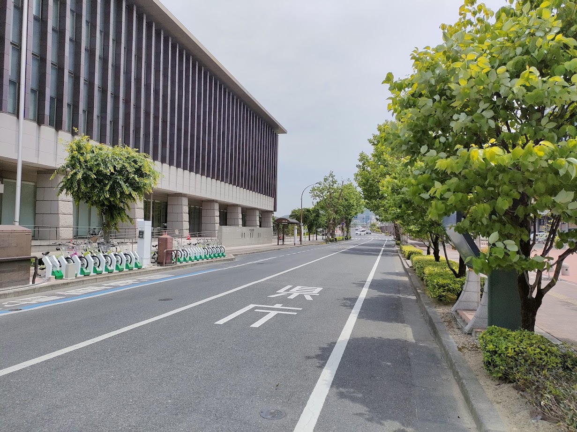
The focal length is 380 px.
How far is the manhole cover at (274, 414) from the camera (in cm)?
358.6
